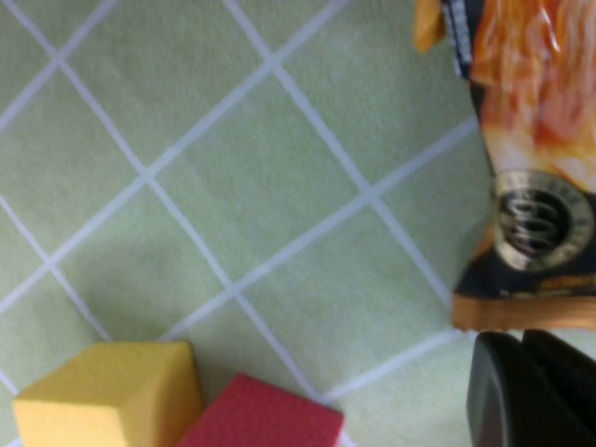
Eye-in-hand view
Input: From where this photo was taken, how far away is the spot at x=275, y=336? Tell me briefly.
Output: Close to 17.5 cm.
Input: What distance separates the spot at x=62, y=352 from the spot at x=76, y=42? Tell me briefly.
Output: About 10.9 cm.
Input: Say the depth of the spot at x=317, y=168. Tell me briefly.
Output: Around 15.7 cm.
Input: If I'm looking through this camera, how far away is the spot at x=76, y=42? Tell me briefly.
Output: Close to 17.2 cm.
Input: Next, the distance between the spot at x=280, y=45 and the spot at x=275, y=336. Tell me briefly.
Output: I get 8.6 cm.
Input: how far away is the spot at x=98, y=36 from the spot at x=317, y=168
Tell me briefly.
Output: Approximately 7.7 cm.
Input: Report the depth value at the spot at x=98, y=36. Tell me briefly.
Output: It's roughly 16.9 cm from the lens.
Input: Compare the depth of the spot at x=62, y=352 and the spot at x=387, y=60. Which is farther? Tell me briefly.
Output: My answer is the spot at x=62, y=352.
